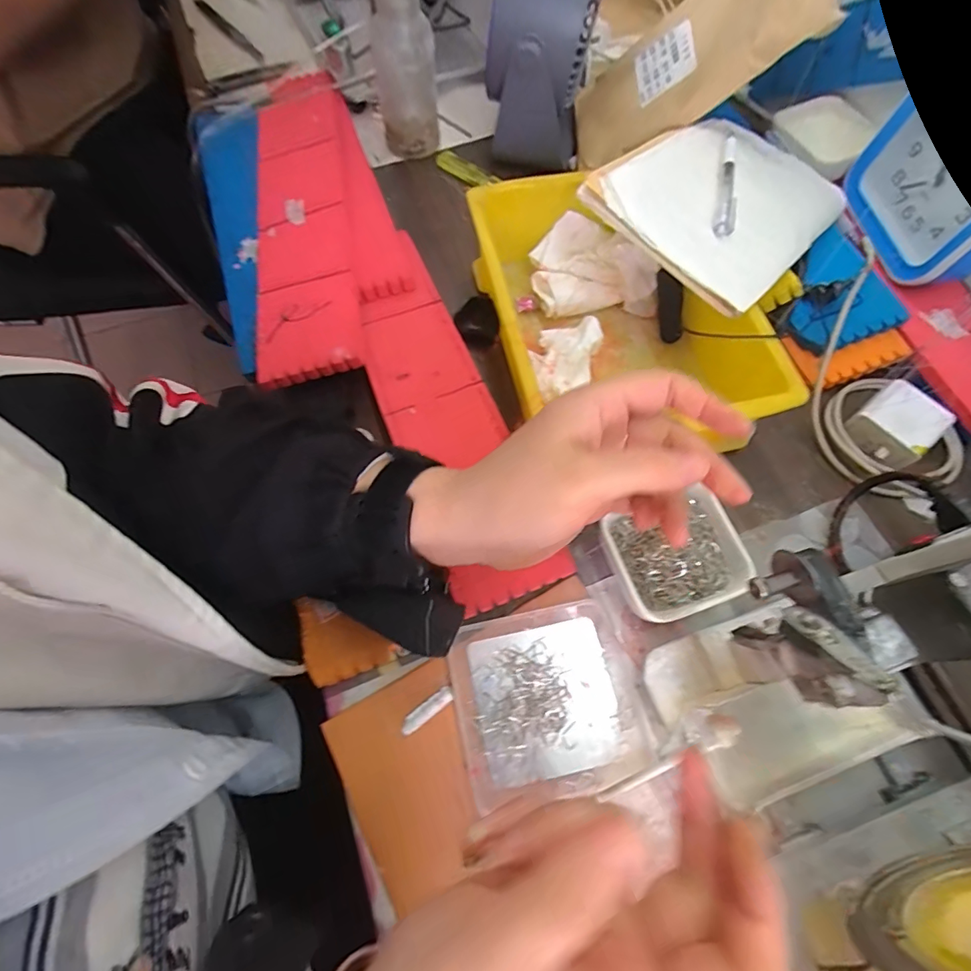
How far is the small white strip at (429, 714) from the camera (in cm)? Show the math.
Edge pixels: (401, 732), (451, 691)
Actual size across the view ≈ 4.0 cm
Size in the image = √((451 − 401)² + (732 − 691)²) = 65 px
Focal length ≈ 470 px
Distance from the camera = focal length × actual size ÷ size in the image = 470 × 4.0 ÷ 65 = 28.9 cm
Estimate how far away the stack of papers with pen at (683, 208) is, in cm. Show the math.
Edge pixels: (593, 171), (757, 303)
Actual size across the view ≈ 16.4 cm
Size in the image = √((757 − 593)² + (303 − 171)²) = 211 px
Distance from the camera = focal length × actual size ÷ size in the image = 470 × 16.4 ÷ 211 = 36.5 cm
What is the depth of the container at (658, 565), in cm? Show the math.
Edge pixels: (615, 575), (735, 528)
Actual size across the view ≈ 8.6 cm
Size in the image = √((735 − 615)² + (575 − 528)²) = 129 px
Distance from the camera = focal length × actual size ÷ size in the image = 470 × 8.6 ÷ 129 = 31.3 cm
